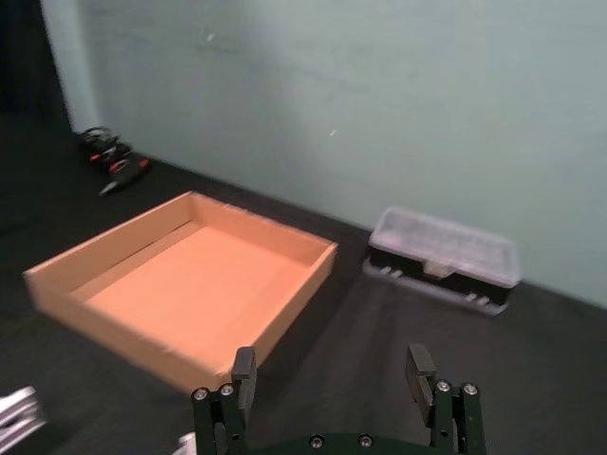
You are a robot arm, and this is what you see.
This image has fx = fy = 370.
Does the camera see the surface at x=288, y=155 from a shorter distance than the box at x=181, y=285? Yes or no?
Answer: No.
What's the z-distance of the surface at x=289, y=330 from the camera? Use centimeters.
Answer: 34.5 cm.
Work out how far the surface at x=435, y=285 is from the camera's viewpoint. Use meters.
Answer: 0.409 m.
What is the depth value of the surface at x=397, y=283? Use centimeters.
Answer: 42.3 cm.
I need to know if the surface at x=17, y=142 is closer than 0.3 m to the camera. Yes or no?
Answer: No.
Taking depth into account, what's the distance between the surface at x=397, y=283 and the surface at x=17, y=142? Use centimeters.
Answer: 66.3 cm.
